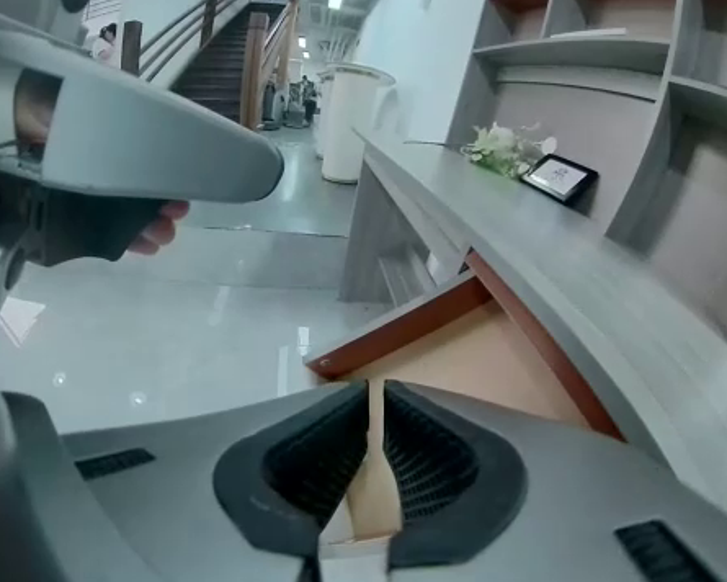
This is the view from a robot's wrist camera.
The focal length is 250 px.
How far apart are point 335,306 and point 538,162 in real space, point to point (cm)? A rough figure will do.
Close to 91 centimetres.
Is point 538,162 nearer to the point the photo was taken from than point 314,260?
Yes
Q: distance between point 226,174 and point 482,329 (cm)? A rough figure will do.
Roughly 27 centimetres in a straight line.
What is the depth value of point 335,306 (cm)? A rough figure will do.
Roughly 109 centimetres from the viewpoint.
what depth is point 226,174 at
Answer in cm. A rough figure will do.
The camera is 7 centimetres from point 226,174.
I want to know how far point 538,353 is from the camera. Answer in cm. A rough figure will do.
Depth: 20 centimetres.
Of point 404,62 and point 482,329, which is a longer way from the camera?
Farther: point 404,62
